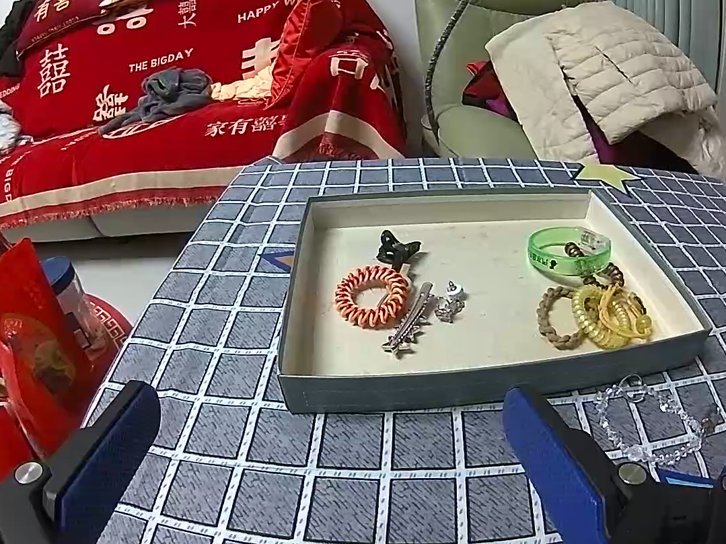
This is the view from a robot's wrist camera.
When you look at this picture and think about how far things are from the camera, which would you say is nearer, the tray or the silver hair clip near (410,326)?
A. the tray B. the silver hair clip
B
What's the minimum gripper opening that fits around the jewelry near (369,277)?
A. 5.2 cm B. 2.4 cm
A
What's the depth of the jewelry near (369,277) in this frame?
A. 31.0 cm B. 20.5 cm
A
